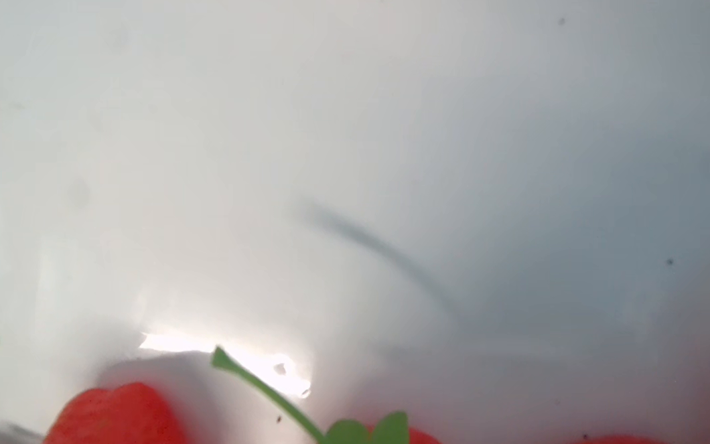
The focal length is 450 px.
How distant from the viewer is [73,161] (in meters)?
0.092

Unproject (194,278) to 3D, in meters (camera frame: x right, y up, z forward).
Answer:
(-0.034, -0.012, 0.094)

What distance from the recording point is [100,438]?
3.42 inches

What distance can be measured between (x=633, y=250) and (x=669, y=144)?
0.057 ft

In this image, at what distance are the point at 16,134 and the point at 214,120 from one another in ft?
0.140

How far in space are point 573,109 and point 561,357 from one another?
0.143 ft

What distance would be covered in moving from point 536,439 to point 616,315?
30 millimetres

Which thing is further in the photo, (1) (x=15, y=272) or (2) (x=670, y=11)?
(1) (x=15, y=272)

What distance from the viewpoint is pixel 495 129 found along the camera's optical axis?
0.080 metres

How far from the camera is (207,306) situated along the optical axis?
0.096 m

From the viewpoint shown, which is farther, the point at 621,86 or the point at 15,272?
the point at 15,272

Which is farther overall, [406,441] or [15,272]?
[15,272]

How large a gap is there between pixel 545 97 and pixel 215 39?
5.8cm

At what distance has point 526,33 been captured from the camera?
3.03 inches

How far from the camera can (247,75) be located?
0.275 feet

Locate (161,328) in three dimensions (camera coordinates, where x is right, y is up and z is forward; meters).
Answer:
(-0.043, -0.022, 0.098)

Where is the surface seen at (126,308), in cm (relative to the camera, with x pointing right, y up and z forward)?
(-5.1, -1.8, 9.8)

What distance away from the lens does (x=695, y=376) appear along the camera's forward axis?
0.084 meters

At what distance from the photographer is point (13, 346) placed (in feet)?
0.344

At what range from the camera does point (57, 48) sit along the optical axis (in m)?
0.088
